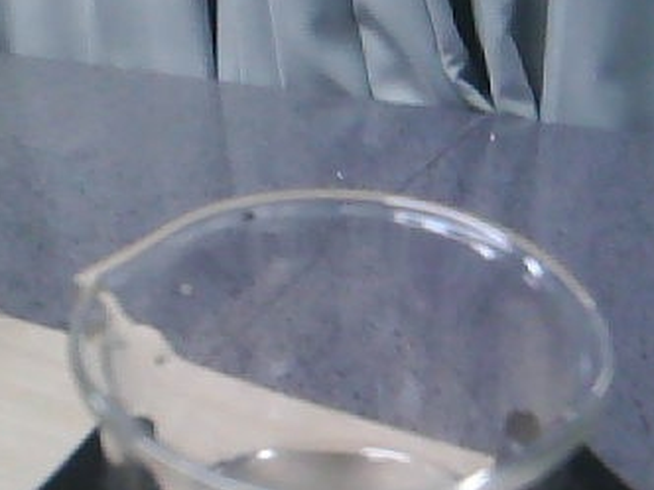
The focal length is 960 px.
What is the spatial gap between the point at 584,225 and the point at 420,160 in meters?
0.111

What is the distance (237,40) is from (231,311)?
1.769ft

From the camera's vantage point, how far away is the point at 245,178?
487 millimetres

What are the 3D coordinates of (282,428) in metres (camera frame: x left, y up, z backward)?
(0.007, -0.029, -0.156)

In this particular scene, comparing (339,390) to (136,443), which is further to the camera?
(339,390)

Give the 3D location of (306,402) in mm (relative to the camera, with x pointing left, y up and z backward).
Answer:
(4, -27, -167)

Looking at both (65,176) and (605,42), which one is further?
(605,42)

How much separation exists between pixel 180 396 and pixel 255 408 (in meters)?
0.025

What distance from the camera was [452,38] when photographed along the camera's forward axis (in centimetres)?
56.8

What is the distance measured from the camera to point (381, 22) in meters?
0.597

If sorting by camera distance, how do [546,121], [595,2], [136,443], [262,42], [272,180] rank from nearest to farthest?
[136,443] < [272,180] < [595,2] < [546,121] < [262,42]

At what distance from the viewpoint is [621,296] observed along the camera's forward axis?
362 millimetres

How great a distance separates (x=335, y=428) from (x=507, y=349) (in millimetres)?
44

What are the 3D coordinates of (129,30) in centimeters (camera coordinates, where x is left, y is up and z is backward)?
(14.2, 15.4, -69.0)

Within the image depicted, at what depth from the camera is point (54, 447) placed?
0.250 m

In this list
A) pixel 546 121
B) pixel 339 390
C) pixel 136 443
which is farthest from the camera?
pixel 546 121

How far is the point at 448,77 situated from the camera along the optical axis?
0.584m

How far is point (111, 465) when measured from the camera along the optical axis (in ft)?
0.327

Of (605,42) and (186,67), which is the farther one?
(186,67)

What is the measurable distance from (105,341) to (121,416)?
0.016 m

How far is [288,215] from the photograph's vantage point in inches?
4.93

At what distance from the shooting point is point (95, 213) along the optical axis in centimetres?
44.6

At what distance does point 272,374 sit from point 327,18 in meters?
0.487
